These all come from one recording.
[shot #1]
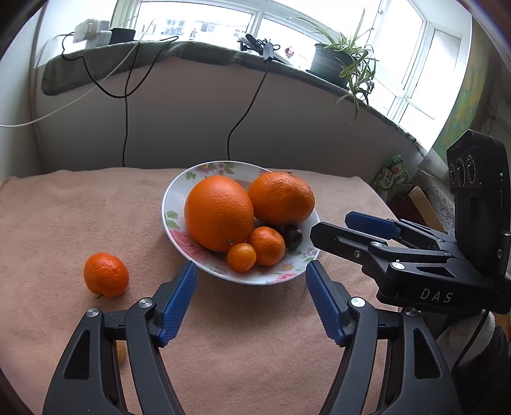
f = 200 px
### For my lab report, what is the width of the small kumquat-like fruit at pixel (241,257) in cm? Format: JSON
{"estimate_cm": 2.4}

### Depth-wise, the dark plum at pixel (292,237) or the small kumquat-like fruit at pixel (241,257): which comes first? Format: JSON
{"estimate": "small kumquat-like fruit"}

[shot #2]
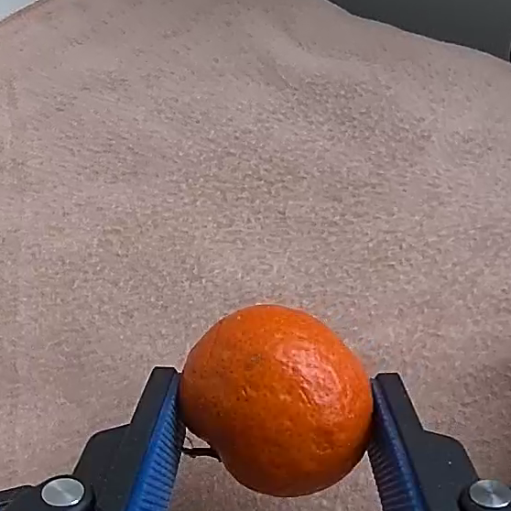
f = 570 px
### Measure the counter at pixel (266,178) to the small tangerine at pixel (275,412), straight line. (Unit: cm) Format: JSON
{"estimate_cm": 12.6}

